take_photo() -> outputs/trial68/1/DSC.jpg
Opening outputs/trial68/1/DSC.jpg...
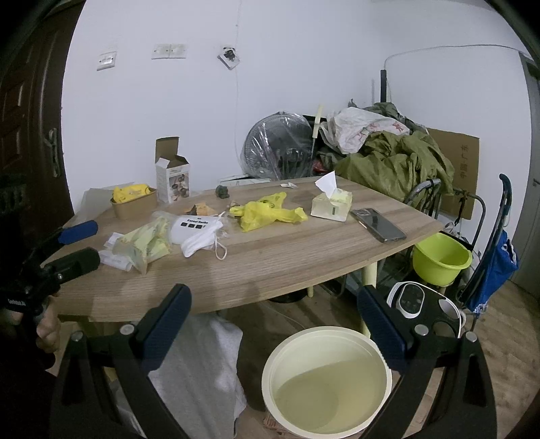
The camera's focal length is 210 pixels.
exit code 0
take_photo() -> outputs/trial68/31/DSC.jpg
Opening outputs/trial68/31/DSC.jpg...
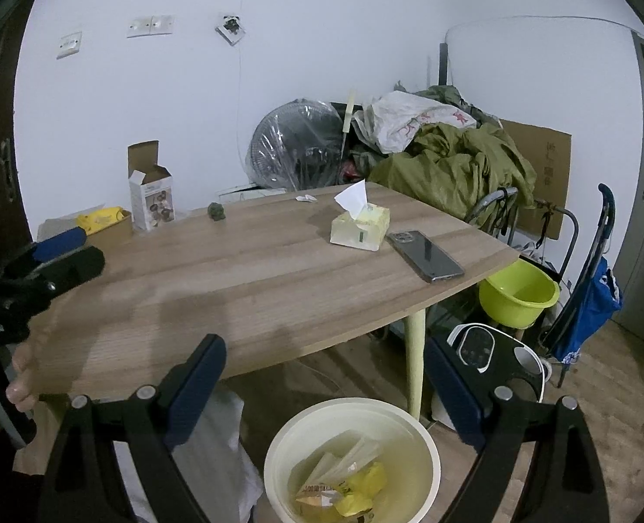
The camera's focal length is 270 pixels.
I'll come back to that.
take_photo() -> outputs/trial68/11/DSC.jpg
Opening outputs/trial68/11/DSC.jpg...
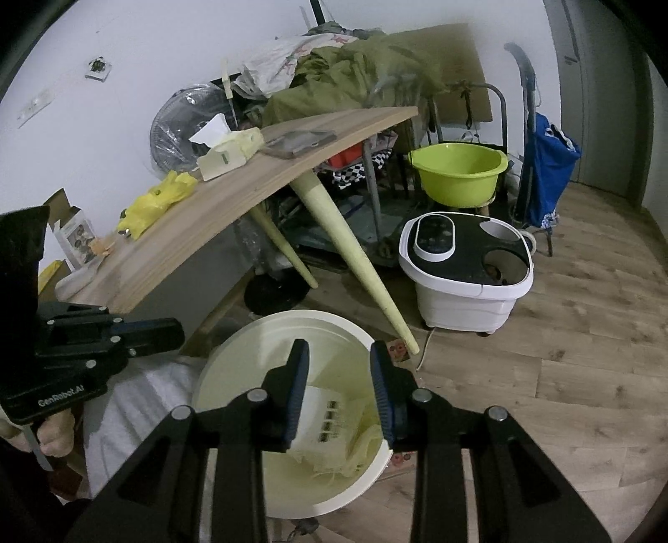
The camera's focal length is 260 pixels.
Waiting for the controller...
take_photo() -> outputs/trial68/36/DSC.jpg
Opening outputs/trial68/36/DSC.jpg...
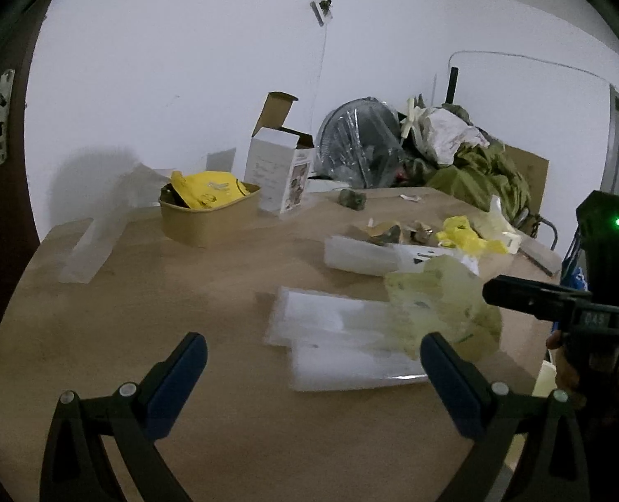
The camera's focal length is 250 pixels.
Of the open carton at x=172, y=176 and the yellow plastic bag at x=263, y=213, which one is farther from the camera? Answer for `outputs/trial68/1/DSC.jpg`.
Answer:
For the yellow plastic bag at x=263, y=213 versus the open carton at x=172, y=176, the deeper object is the open carton.
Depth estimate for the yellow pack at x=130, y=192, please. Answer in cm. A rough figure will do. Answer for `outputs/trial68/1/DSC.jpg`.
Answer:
The camera is separated from the yellow pack at x=130, y=192 by 54 cm.
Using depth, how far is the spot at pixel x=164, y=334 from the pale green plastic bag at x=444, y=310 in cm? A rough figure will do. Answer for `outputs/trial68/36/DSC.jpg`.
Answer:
distance from the spot at pixel x=164, y=334 to the pale green plastic bag at x=444, y=310 is roughly 24 cm
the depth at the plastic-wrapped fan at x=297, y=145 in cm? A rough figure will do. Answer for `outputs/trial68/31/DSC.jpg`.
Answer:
The plastic-wrapped fan at x=297, y=145 has a depth from the camera of 90 cm.
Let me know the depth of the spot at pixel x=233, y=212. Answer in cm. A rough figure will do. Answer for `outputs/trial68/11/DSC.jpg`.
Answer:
Along the camera's viewing axis, the spot at pixel x=233, y=212 is 25 cm out.
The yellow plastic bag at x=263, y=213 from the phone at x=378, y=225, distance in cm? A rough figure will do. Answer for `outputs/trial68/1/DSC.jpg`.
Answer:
The distance of the yellow plastic bag at x=263, y=213 from the phone at x=378, y=225 is about 27 cm.
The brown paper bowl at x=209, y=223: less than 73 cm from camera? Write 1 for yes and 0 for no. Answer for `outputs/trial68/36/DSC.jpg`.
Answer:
1
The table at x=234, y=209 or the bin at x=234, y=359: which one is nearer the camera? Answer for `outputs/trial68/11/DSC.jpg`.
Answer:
Between the table at x=234, y=209 and the bin at x=234, y=359, the lens is nearest to the table.
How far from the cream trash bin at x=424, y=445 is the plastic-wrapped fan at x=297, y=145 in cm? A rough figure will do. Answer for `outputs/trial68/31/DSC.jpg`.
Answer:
The plastic-wrapped fan at x=297, y=145 and the cream trash bin at x=424, y=445 sit about 94 cm from each other.
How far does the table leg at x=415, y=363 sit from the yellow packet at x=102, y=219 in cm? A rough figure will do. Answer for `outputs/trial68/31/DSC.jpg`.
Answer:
The straight-line distance between the yellow packet at x=102, y=219 and the table leg at x=415, y=363 is 83 cm.
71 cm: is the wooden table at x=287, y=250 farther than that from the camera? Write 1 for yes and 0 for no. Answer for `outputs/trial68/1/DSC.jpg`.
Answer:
0
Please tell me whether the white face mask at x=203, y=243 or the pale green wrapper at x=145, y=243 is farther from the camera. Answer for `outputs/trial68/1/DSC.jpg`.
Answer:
Of the pair the white face mask at x=203, y=243 and the pale green wrapper at x=145, y=243, the one farther out is the white face mask.
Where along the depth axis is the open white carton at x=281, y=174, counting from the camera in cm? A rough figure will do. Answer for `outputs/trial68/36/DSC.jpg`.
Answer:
From the look of it, the open white carton at x=281, y=174 is 42 cm from the camera.
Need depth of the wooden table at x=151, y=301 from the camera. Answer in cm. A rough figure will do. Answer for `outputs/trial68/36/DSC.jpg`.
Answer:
The wooden table at x=151, y=301 sits 22 cm from the camera.
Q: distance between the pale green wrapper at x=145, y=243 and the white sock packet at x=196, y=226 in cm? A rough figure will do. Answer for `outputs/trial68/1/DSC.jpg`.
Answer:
The straight-line distance between the pale green wrapper at x=145, y=243 and the white sock packet at x=196, y=226 is 13 cm.
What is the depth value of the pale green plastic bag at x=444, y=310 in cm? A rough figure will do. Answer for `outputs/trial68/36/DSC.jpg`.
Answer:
The distance between the lens and the pale green plastic bag at x=444, y=310 is 19 cm.
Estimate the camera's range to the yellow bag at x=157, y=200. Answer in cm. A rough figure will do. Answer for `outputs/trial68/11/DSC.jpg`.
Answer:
The estimated depth of the yellow bag at x=157, y=200 from the camera is 33 cm.
